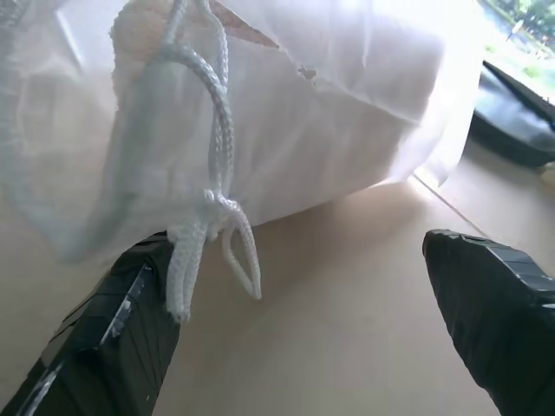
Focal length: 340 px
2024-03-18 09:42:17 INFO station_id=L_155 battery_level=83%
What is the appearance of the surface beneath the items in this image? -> The surface is smooth and light beige.
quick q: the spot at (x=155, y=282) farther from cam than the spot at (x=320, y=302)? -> No
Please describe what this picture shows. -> The picture shows a translucent white bag with a knotted white cord, resting on a pale surface between two black gripper fingers, with a dark object and some greenery in the background.
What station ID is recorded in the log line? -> The recorded station ID is L_155.
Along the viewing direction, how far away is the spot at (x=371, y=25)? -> Approximately 0.136m
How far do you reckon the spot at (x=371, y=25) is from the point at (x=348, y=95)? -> Approximately 0.029m
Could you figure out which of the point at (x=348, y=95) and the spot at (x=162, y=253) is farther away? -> The point at (x=348, y=95)
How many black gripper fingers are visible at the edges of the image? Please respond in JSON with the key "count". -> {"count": 2}
